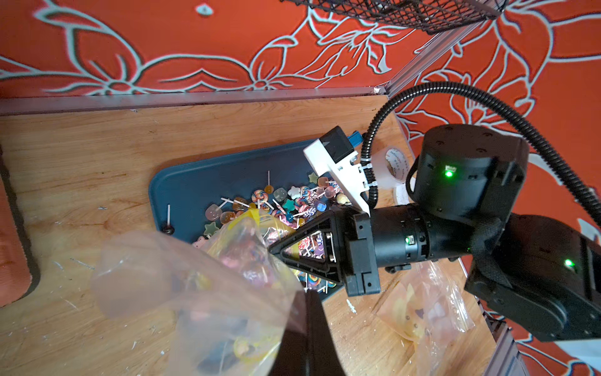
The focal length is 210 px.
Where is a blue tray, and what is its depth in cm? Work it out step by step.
Pixel: (191, 185)
Edge pixels: (152, 210), (308, 179)
Size in pixels = √((308 - 152)² + (210 - 179)²) = 159 px
Real size ≈ 25.8 cm
Distance = focal length × real size / size in pixels = 210 × 25.8 / 159 = 34.1 cm
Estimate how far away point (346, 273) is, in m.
0.199
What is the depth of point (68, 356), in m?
0.226
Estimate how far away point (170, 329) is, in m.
0.270
